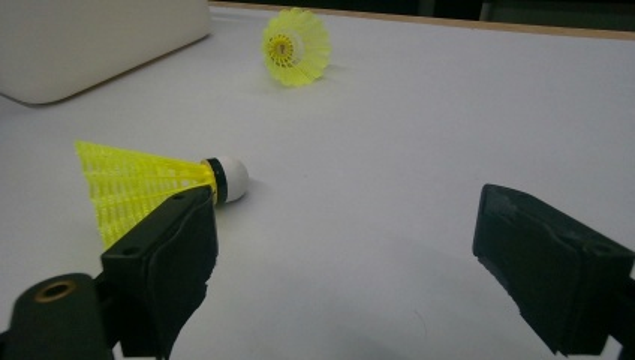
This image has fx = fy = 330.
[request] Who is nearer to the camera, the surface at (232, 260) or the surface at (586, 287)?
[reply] surface at (586, 287)
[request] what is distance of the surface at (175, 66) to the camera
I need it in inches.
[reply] 14.3
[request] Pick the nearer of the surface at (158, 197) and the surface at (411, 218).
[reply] surface at (158, 197)
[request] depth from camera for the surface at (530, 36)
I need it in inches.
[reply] 14.1
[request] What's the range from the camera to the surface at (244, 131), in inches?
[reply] 9.9
